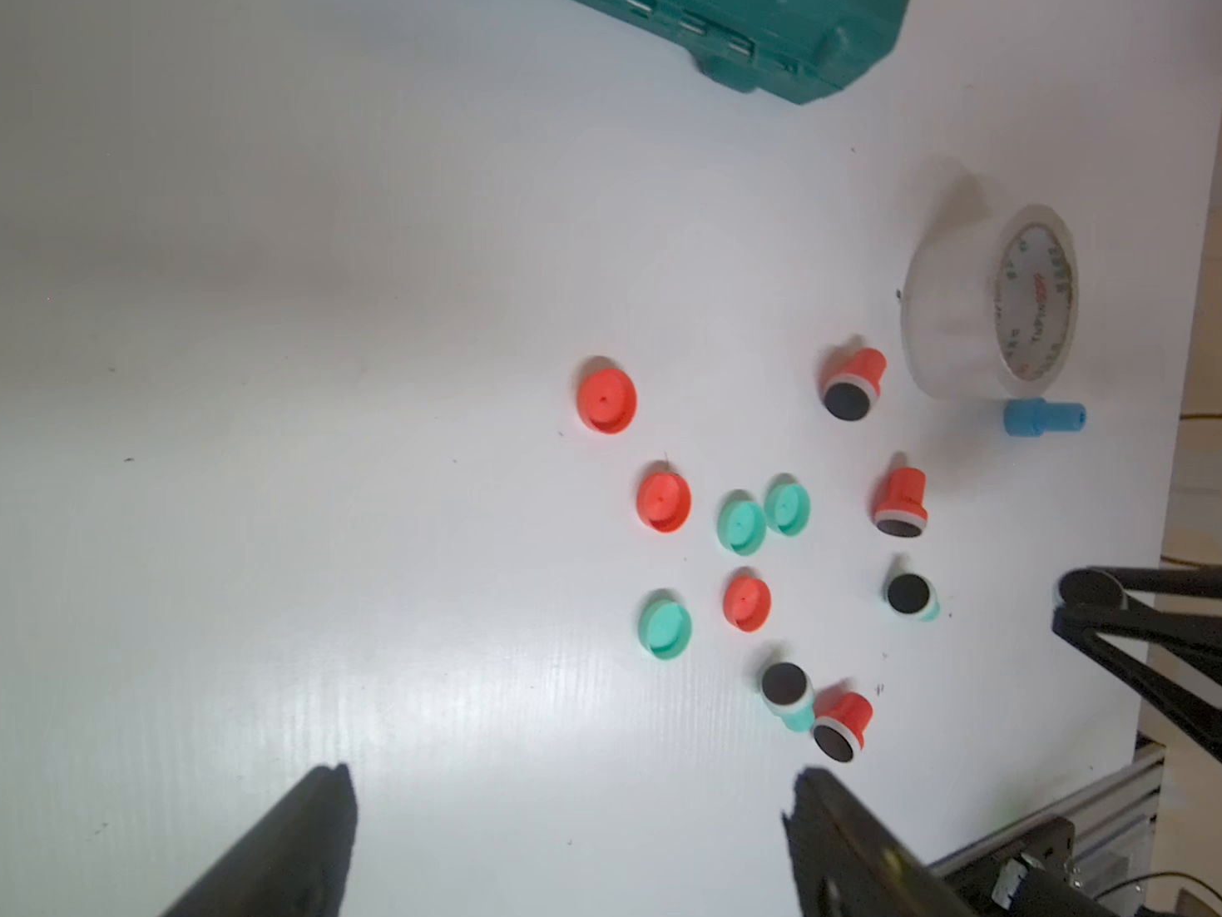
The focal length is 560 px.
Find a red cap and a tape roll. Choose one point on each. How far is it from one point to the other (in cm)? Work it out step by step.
Red cap: at (604, 401), depth ≈ 24.3 cm
Tape roll: at (992, 280), depth ≈ 28.9 cm
Difference across the image ≈ 21.5 cm
Depth difference = 28.9 - 24.3 = 4.6 cm
Total distance = √(difference across the image² + depth difference²) = √(21.5² + 4.6²) = 22.0 cm
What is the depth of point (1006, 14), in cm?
34.5
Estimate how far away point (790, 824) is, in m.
0.096
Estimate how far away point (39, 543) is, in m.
0.166
